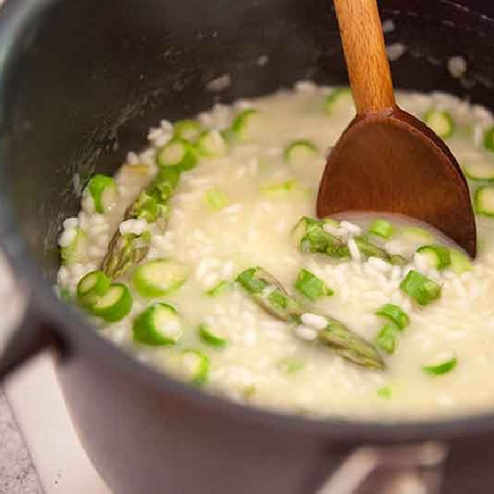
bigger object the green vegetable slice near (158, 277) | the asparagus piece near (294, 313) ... the asparagus piece
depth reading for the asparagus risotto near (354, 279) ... 19.0 inches
